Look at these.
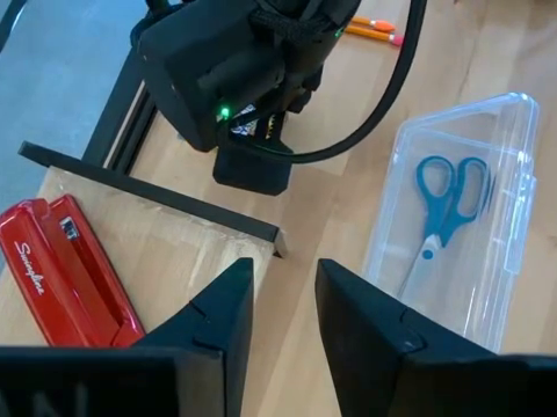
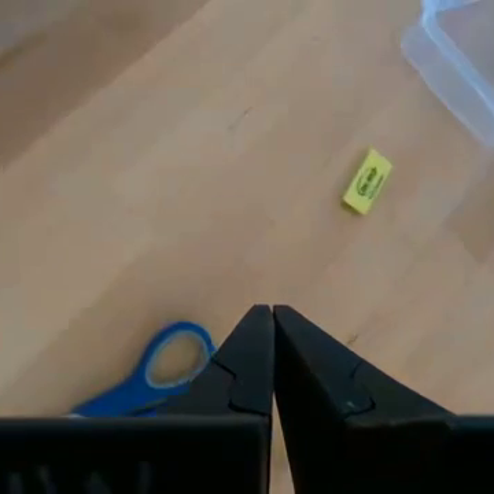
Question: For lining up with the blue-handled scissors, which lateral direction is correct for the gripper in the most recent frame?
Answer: left

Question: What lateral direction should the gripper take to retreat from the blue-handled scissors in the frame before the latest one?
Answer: left

